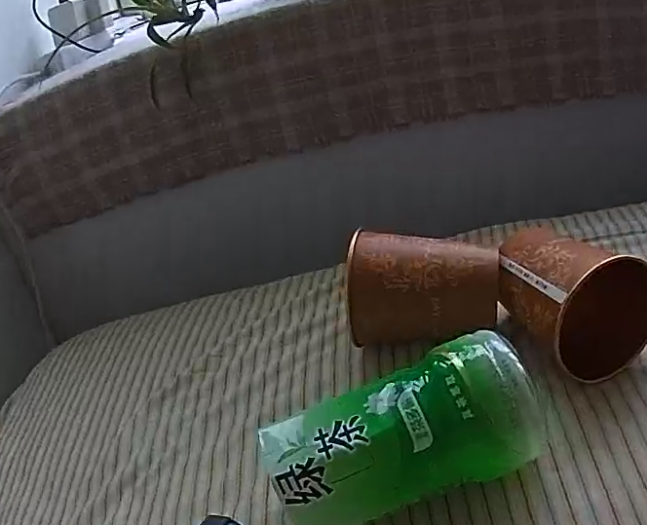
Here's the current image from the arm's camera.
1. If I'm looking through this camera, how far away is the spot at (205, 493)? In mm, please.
304 mm
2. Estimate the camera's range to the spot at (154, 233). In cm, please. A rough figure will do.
56 cm
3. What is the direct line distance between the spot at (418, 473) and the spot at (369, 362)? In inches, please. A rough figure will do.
5 in
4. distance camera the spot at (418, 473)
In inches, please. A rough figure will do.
9 in
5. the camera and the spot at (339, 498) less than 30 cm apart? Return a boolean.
True
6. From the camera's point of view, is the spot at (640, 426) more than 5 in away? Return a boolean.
True
